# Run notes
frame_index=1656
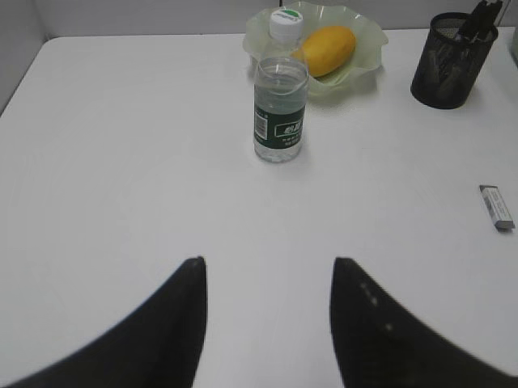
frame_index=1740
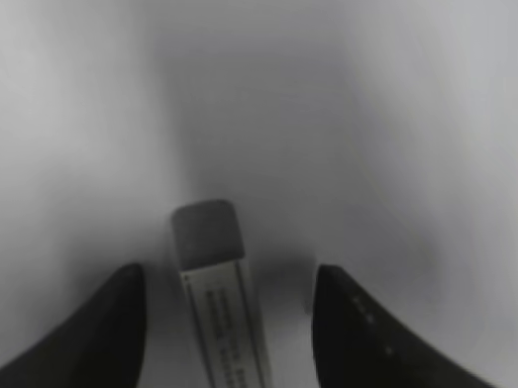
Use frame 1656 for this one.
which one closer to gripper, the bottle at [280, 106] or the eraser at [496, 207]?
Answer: The closer one is the bottle.
